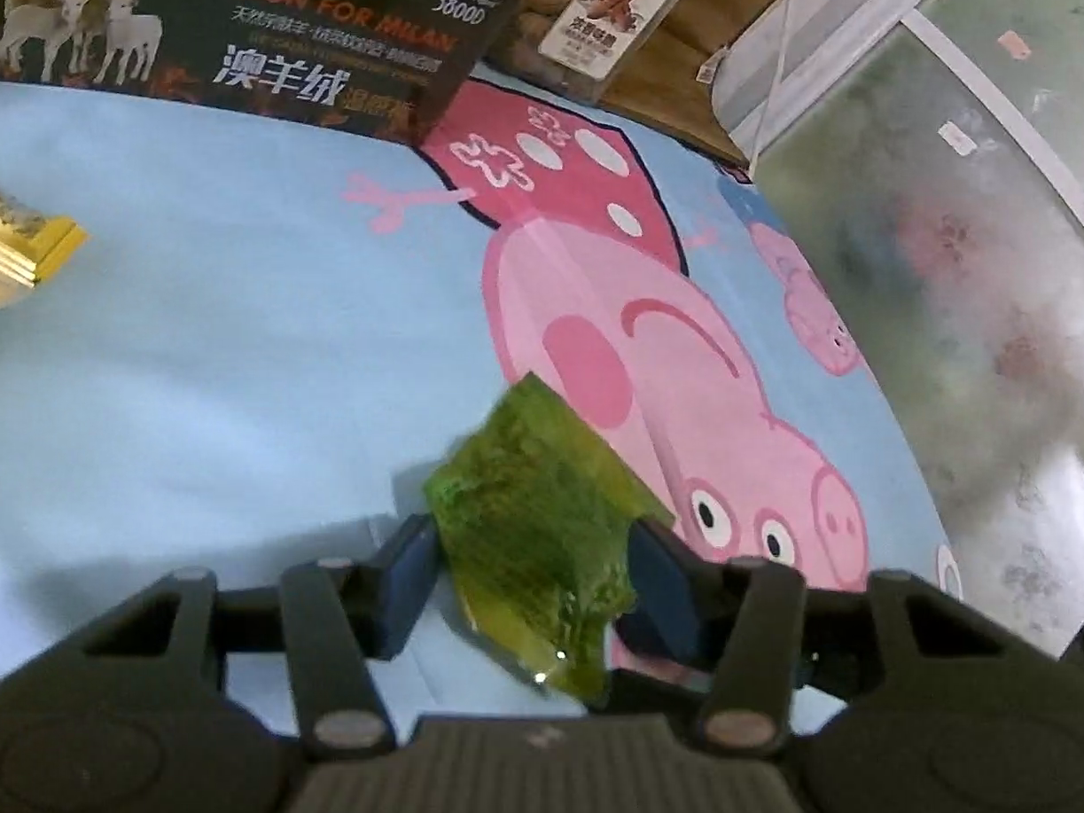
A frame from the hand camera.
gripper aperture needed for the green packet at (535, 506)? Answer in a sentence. The real-world width of the green packet at (535, 506) is close to 5.7 cm.
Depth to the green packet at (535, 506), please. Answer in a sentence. The estimated depth of the green packet at (535, 506) from the camera is 15.7 cm.
